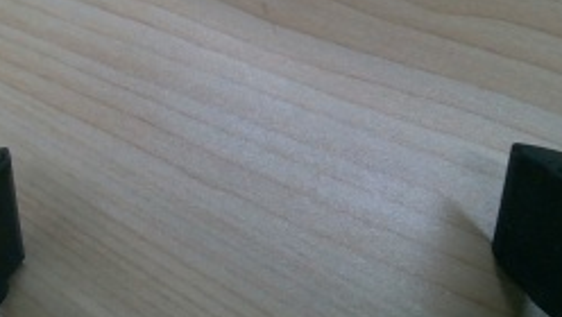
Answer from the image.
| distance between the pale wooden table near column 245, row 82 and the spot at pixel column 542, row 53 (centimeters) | 7 |
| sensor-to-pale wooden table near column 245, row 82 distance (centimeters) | 11 |
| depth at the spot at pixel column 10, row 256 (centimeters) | 8 |
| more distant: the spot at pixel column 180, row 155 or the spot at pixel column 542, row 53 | spot at pixel column 542, row 53 |
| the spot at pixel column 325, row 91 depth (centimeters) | 12 |
